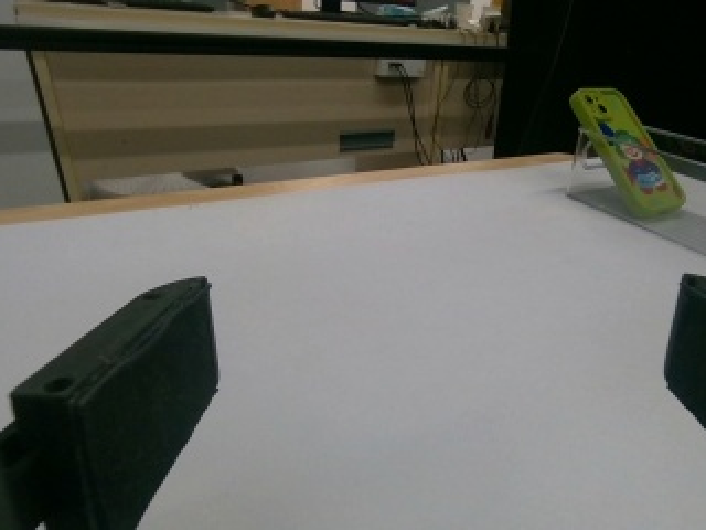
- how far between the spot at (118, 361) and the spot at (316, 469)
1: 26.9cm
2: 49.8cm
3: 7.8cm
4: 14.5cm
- 4
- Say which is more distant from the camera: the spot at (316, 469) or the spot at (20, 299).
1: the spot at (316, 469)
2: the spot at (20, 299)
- 2
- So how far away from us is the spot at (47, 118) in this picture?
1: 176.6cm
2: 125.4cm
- 2
